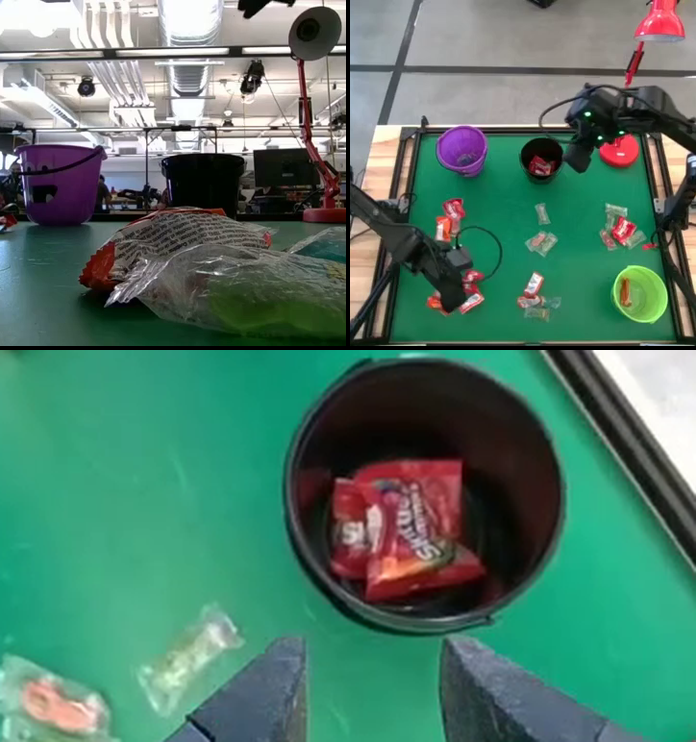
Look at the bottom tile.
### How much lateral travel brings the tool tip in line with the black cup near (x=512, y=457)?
From here, 97 millimeters to the right.

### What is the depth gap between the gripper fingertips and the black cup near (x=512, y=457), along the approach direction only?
Still 293 millimeters.

